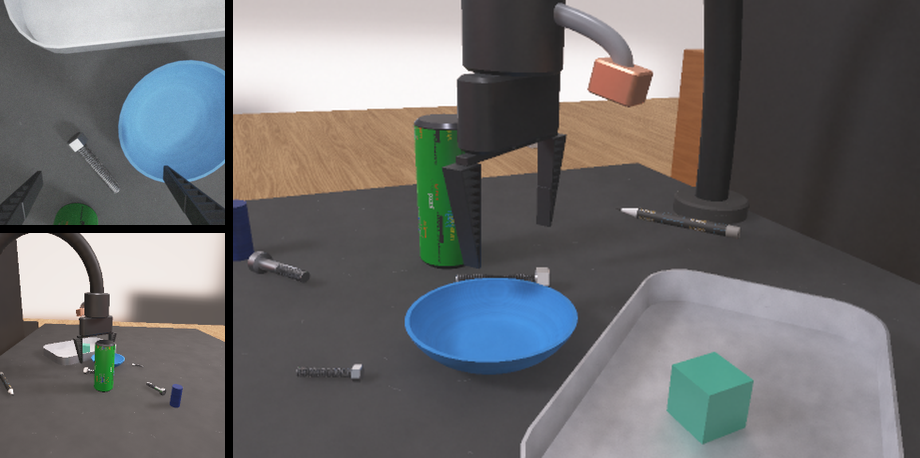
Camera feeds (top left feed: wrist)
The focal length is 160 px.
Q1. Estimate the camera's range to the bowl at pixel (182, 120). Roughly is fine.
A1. It's roughly 18 cm from the lens.

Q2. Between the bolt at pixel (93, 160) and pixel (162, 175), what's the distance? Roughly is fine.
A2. The distance is about 7 cm.

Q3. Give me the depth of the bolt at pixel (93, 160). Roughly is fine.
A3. It's about 17 cm away.

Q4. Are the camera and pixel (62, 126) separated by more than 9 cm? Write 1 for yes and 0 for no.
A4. 1

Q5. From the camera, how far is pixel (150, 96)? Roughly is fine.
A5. Pixel (150, 96) sits about 17 cm away.

